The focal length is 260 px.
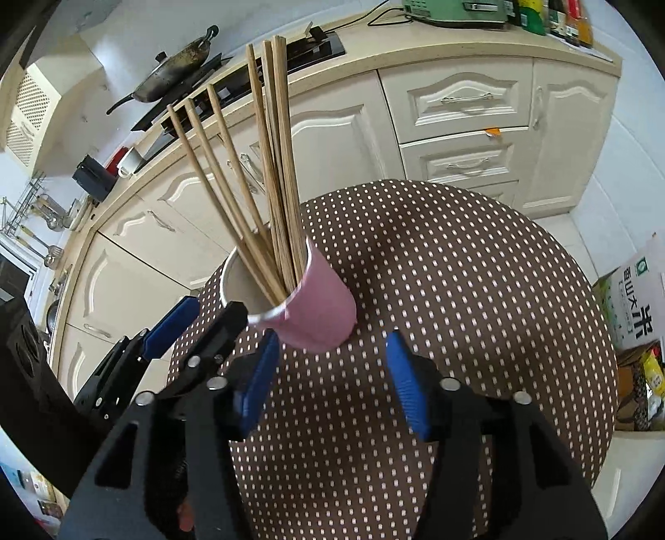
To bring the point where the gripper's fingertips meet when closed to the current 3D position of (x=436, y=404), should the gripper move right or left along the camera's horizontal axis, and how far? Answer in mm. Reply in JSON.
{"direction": "right", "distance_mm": 32}

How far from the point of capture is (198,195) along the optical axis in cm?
68.1

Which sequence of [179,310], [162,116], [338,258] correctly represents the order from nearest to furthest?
[179,310] < [338,258] < [162,116]

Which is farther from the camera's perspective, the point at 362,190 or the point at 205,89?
the point at 205,89

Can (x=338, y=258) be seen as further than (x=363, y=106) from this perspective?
No

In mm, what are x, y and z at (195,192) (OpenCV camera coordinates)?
(-408, -236, 668)

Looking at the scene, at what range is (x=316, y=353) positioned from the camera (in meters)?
0.240

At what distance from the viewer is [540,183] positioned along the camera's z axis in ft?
2.093

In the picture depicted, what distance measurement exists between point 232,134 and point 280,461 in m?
0.633

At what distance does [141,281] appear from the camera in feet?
3.142

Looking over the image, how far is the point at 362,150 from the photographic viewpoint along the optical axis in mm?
590

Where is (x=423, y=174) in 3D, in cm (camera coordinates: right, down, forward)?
(25.9, -27.3, 65.7)

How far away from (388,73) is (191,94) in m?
0.508

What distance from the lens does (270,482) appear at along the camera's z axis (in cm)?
19.0

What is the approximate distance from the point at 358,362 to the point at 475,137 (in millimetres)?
632

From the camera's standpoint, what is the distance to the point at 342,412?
207mm

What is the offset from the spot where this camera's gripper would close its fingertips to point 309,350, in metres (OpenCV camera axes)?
(-0.023, 0.040, 0.108)

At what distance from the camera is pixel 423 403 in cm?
7.1

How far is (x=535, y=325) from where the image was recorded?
17.3 centimetres

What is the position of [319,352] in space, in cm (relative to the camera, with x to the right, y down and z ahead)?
(-1.2, 8.0, 24.0)

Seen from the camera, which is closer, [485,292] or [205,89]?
[485,292]

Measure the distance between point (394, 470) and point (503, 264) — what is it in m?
0.215

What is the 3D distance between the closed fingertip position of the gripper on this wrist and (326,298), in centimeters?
5.6

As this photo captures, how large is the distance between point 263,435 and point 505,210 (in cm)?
35.4

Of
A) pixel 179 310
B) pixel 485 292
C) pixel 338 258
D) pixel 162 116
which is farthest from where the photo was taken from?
pixel 162 116

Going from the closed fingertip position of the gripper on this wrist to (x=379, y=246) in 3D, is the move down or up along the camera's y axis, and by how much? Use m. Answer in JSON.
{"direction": "up", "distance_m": 0.062}

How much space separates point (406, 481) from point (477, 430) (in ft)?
0.558
